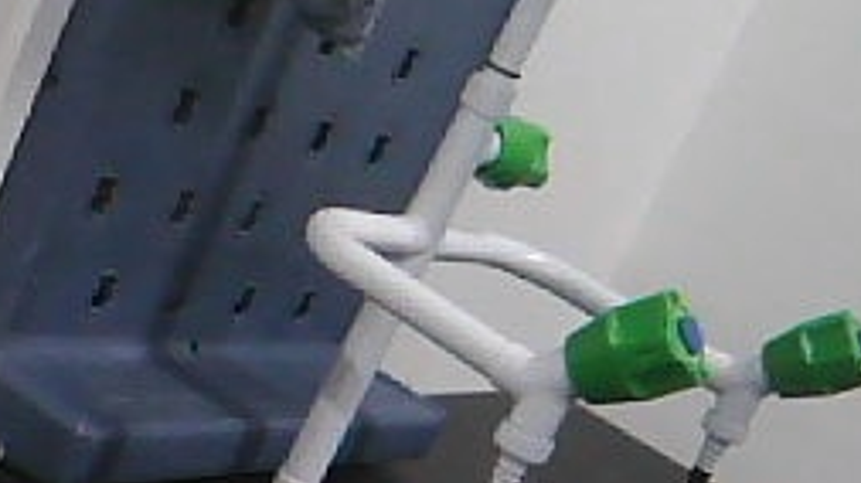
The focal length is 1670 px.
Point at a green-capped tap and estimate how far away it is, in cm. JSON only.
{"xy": [638, 352], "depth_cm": 67.0}
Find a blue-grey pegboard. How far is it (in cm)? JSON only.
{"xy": [148, 324], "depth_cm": 95.3}
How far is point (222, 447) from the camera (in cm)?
90.9
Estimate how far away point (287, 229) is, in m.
1.015
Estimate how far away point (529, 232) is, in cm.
136.1
